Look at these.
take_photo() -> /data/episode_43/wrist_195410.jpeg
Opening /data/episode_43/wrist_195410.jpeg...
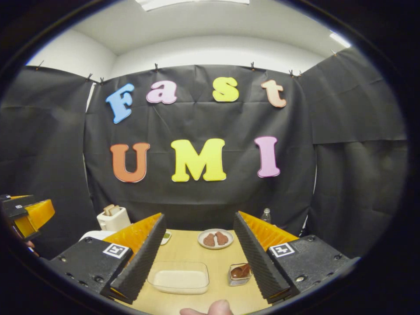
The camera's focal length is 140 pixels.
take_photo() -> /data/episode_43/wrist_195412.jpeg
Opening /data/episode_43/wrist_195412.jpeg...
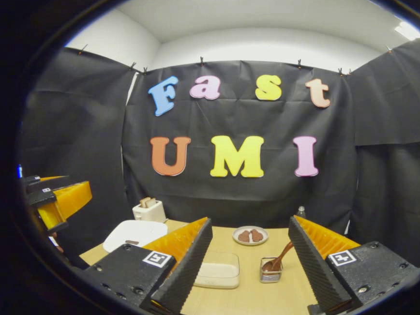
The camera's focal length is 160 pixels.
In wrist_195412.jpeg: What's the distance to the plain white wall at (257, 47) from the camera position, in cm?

113.8

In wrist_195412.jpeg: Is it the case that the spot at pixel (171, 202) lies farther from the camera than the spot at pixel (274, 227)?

yes

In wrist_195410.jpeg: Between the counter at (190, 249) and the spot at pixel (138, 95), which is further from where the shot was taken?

spot at pixel (138, 95)

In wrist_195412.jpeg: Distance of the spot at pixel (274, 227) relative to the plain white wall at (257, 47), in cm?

182.8

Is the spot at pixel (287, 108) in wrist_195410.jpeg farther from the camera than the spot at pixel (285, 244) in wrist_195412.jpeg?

yes

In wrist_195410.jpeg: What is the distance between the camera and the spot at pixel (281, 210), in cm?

90.1

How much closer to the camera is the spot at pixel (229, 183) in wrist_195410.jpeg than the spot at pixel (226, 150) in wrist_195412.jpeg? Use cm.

13.7

